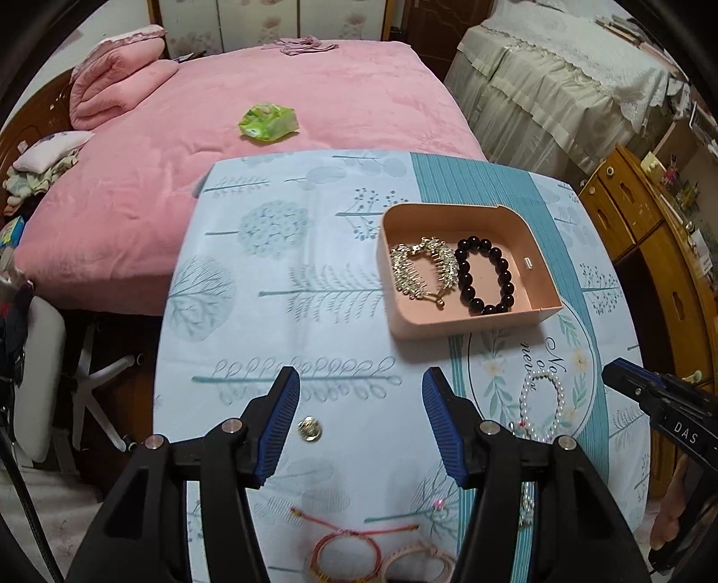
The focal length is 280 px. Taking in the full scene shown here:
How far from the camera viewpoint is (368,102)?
26.46 inches

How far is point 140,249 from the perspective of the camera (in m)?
0.456

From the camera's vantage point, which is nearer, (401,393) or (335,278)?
(401,393)

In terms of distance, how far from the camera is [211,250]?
0.920 feet

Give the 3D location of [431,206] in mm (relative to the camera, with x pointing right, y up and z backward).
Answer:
(77, 102, -267)

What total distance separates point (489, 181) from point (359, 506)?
1.484 feet

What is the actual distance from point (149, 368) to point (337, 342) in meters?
0.978

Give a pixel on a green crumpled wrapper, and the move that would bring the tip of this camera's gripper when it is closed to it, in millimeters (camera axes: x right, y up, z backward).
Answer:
[268,122], offset (-208, 461, -389)

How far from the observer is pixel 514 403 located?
23.1 cm

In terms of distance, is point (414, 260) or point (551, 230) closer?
point (414, 260)

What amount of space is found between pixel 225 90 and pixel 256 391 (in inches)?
44.22

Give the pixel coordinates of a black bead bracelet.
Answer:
(487,276)

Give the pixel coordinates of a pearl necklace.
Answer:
(543, 408)

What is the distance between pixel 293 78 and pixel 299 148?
22.23 inches

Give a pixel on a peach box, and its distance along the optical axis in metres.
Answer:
(542, 269), 0.251 metres

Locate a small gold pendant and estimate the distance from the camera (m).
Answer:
[310, 428], 0.213 m

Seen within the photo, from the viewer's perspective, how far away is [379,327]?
0.841 ft

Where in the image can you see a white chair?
(41, 381)

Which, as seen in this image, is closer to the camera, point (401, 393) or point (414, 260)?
point (401, 393)

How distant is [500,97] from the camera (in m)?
1.009

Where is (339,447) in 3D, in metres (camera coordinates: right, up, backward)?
(-0.015, -0.120, -0.209)

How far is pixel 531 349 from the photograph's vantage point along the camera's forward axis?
25.6 cm

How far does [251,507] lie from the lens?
0.179 meters
